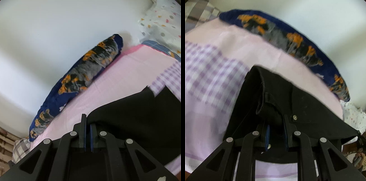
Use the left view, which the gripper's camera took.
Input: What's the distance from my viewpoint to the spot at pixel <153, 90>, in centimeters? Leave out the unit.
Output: 22.1
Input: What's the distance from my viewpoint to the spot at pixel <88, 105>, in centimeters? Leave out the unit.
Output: 39.9
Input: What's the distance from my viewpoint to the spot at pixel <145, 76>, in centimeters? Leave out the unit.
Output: 27.4
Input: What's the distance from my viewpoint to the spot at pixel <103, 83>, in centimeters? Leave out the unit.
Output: 41.4
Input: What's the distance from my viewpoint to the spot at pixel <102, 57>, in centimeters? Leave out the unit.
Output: 41.0
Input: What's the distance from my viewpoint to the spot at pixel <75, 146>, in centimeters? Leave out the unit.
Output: 6.5
